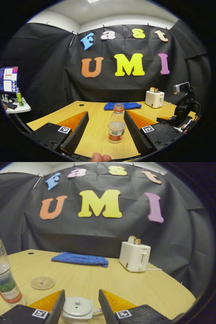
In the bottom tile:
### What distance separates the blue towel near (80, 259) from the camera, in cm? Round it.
about 49 cm

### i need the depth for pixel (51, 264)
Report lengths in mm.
about 399 mm

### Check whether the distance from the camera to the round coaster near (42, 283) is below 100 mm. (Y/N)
N

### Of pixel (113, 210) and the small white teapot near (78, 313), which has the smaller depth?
the small white teapot near (78, 313)

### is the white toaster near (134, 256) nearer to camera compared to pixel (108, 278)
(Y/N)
N

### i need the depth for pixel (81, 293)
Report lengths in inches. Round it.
about 9 in

